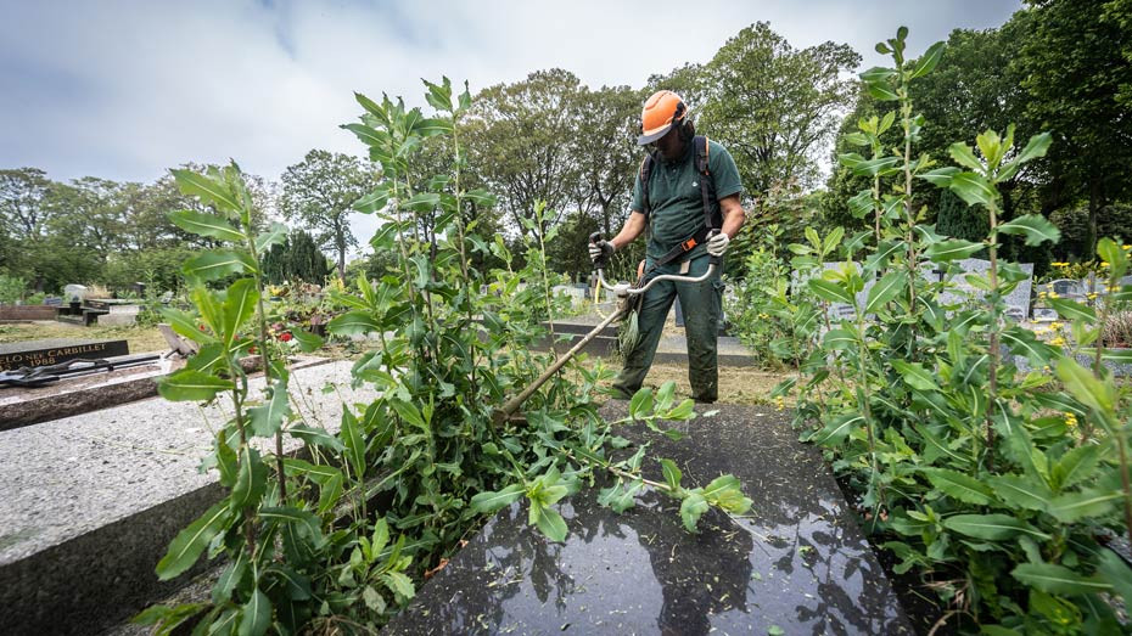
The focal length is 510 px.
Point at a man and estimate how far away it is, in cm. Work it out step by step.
Pixel: (679, 238)
Endpoints: (682, 100), (694, 397)
Apparent size = √((694 − 682)² + (397 − 100)²) = 297 px
Real size ≈ 180.9 cm
Distance = focal length × real size / apparent size = 510 × 180.9 / 297 = 310.6 cm
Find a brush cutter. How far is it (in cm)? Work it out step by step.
Pixel: (621, 310)
Endpoints: (492, 417), (718, 257)
Apparent size = √((718 − 492)² + (417 − 257)²) = 277 px
Real size ≈ 146.4 cm
Distance = focal length × real size / apparent size = 510 × 146.4 / 277 = 269.5 cm
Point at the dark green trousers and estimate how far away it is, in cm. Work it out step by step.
Pixel: (694, 330)
Endpoints: (631, 397), (704, 254)
Apparent size = √((704 − 631)² + (397 − 254)²) = 161 px
Real size ≈ 98.7 cm
Distance = focal length × real size / apparent size = 510 × 98.7 / 161 = 312.7 cm
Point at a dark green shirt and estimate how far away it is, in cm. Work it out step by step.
Pixel: (683, 196)
Endpoints: (649, 254), (723, 147)
Apparent size = √((723 − 649)² + (254 − 147)²) = 130 px
Real size ≈ 79.7 cm
Distance = focal length × real size / apparent size = 510 × 79.7 / 130 = 312.7 cm
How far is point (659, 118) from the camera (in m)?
2.904
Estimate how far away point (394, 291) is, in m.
1.766
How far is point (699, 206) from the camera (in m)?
3.113
